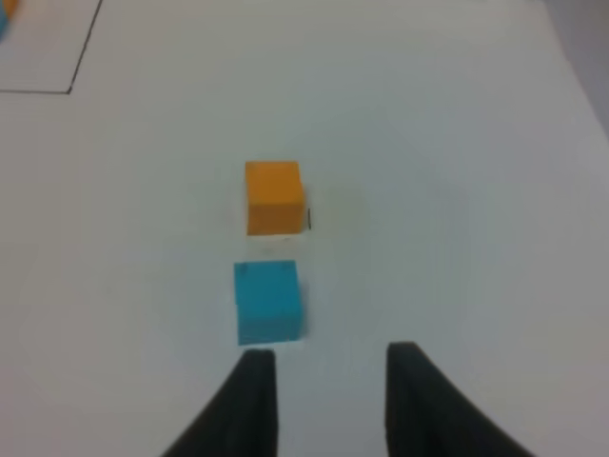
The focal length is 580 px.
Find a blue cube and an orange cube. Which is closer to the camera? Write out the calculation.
Blue cube: at (269, 307), depth ≈ 35.9 cm
Orange cube: at (276, 192), depth ≈ 40.9 cm
Comparison: 35.9 < 40.9
Answer: blue cube
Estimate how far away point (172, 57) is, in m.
0.560
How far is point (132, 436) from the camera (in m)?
0.339
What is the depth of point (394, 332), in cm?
39.6
